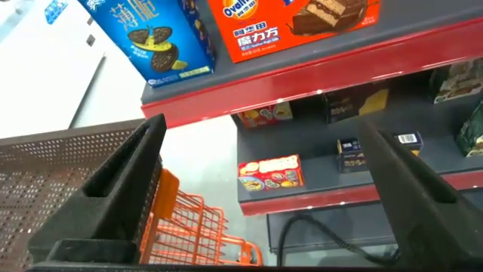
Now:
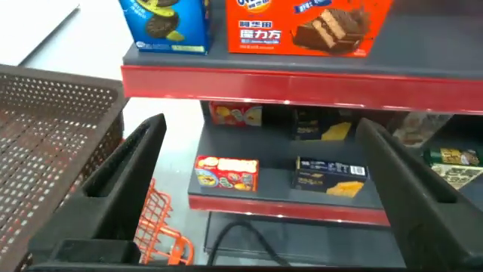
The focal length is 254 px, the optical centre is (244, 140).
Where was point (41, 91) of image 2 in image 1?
[87, 145]
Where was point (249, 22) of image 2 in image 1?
[243, 29]
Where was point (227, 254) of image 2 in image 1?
[294, 250]
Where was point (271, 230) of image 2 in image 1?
[332, 218]
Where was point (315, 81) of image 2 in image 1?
[328, 66]
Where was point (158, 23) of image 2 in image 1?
[160, 58]
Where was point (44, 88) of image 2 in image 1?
[88, 142]
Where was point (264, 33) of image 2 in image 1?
[261, 34]
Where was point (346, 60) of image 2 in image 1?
[355, 34]
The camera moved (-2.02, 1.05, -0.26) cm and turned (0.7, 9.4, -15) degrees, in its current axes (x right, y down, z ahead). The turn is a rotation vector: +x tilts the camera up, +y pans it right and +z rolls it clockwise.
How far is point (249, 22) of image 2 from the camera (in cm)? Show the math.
Match in image 1: (243, 29)
Lens distortion: small
With the camera's turn undone = (243, 29) rotated by (-0.7, -9.4, 15) degrees = (230, 30)
Disparity in x = 230 - 249 = -19 px
Pixels from centre = 230 - 244 = -14 px
Depth = (focal length × move right - pixels from centre × move ahead) / disparity = (254 × (-2.02) - (-14) × (-0.26)) / (-19) = (-513.08 - 3.64) / (-19) = -516.72 / (-19) = 27.2 cm
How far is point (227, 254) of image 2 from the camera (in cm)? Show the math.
Match in image 1: (294, 250)
Lens distortion: small
With the camera's turn undone = (294, 250) rotated by (-0.7, -9.4, 15) degrees = (222, 256)
Disparity in x = 222 - 227 = -5 px, too small to triangulate
Depth ≈ 101.8 cm
